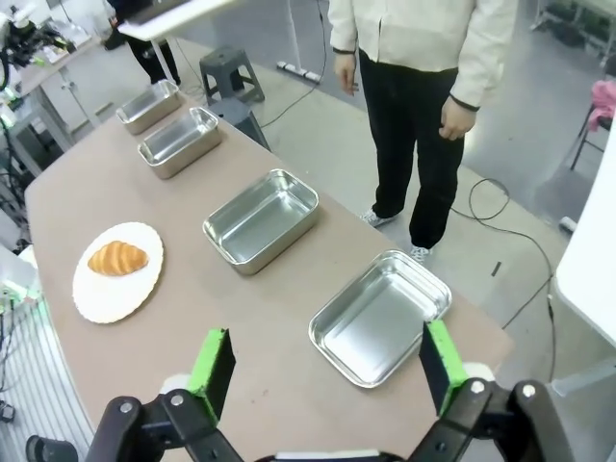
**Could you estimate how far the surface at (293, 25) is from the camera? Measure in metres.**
2.52 m

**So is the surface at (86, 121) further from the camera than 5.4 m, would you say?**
no

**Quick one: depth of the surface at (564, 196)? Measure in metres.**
1.57 m

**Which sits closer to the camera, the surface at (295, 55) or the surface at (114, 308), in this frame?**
the surface at (114, 308)

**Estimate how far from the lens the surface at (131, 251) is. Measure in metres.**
0.60 m

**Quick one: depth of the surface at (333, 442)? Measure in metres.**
0.41 m

